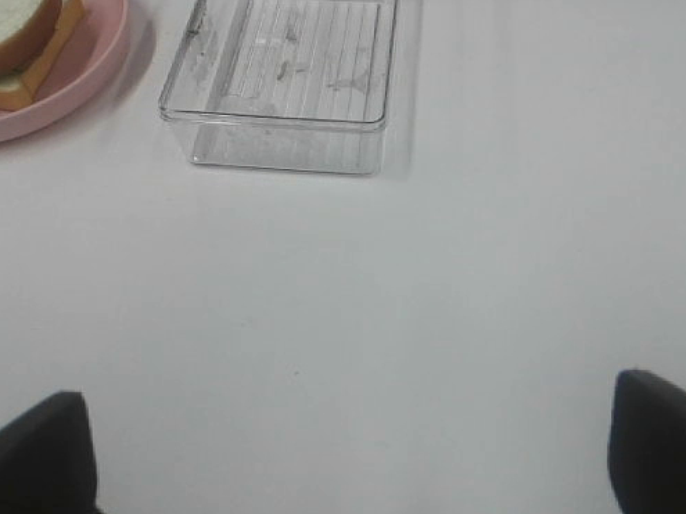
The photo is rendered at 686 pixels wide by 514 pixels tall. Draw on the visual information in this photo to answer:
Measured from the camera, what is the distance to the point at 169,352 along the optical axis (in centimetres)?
37.0

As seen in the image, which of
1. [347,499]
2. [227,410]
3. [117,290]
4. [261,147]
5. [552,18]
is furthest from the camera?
[552,18]

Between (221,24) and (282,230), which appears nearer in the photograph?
(282,230)

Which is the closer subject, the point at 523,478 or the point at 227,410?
the point at 523,478

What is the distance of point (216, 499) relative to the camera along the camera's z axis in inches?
12.91

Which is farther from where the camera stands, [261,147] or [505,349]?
[261,147]

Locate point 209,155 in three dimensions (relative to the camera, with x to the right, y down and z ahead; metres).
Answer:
(-0.083, -0.063, 0.433)

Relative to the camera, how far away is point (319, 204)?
0.423 meters

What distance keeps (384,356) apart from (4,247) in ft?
0.766

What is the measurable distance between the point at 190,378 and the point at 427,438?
0.125 meters

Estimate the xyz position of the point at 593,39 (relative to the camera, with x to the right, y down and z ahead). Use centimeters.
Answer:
(18.0, -15.6, 49.9)

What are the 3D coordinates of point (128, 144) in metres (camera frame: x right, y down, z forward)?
(-0.141, -0.074, 0.454)

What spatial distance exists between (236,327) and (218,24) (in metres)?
0.249

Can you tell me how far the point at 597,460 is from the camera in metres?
0.332

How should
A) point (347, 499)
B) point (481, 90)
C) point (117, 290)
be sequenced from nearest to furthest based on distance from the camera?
point (347, 499) → point (117, 290) → point (481, 90)

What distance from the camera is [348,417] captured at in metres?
0.347

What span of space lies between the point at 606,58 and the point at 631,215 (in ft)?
0.455

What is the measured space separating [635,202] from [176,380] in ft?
0.929

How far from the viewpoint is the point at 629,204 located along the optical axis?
1.362ft

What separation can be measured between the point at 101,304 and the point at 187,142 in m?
0.111

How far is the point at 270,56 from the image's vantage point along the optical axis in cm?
49.7

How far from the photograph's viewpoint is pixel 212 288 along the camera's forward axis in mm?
391

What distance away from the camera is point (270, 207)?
16.64 inches
